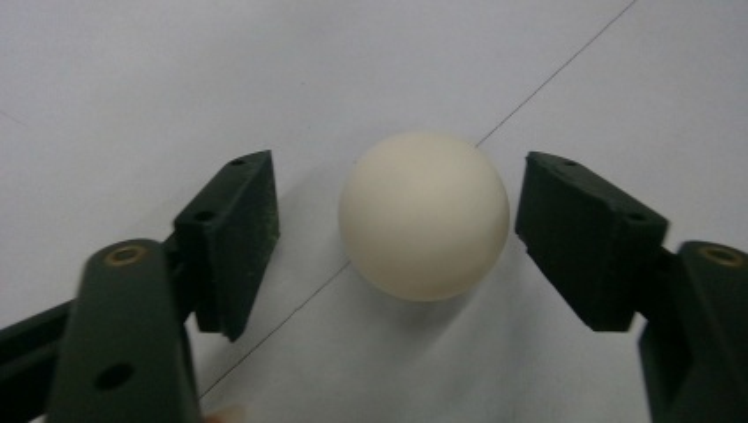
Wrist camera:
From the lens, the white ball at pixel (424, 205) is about 7.5 centimeters away.
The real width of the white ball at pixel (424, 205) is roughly 3.7 centimeters.
